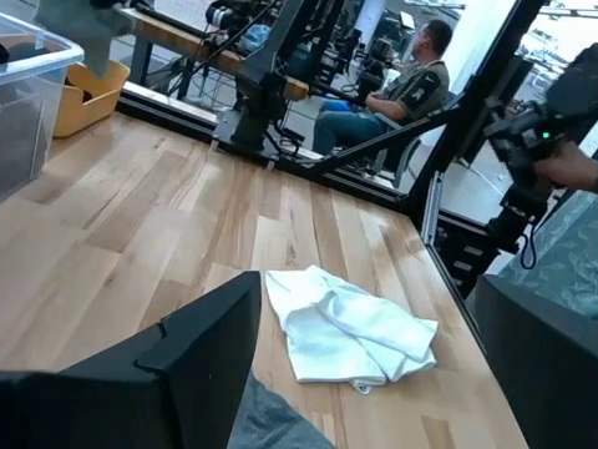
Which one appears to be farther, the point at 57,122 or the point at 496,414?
the point at 57,122

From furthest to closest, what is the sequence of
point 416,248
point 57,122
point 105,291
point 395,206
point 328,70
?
point 328,70 > point 395,206 > point 416,248 > point 57,122 > point 105,291

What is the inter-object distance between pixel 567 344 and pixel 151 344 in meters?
0.07

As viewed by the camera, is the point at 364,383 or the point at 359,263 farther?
the point at 359,263

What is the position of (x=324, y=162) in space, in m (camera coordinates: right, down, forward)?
(0.052, -0.122, 0.798)

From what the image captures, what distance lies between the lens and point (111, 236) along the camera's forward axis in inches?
17.63

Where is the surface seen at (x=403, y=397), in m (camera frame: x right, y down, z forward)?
(0.105, 0.174, 0.396)

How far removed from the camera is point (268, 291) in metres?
0.46

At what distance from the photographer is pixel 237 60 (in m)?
1.76

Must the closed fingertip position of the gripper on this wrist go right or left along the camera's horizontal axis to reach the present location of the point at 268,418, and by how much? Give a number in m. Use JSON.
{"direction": "left", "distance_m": 0.042}

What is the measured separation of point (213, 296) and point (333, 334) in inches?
13.52

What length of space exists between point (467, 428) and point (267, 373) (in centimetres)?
21.2

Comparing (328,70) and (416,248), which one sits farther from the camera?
(328,70)

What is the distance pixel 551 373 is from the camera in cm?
7.0

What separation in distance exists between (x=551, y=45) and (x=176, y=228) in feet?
18.17

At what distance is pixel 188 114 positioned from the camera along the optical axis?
2.680 feet

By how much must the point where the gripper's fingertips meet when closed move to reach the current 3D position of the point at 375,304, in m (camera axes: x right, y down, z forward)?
(0.068, 0.071, 0.344)

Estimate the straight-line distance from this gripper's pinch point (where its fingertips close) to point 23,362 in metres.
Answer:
0.29

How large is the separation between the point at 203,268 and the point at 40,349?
17.5 cm

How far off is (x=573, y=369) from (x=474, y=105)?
779mm

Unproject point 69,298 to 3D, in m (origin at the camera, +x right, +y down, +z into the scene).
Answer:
(-0.195, 0.063, 0.358)

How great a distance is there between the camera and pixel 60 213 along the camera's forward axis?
0.45m

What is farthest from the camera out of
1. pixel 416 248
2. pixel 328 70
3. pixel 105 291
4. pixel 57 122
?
pixel 328 70

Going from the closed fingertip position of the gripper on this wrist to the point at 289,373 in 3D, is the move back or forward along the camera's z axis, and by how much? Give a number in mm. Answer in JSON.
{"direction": "forward", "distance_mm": 265}

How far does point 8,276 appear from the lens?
356 mm

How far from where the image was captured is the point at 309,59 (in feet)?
7.26

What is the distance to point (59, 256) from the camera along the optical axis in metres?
0.40
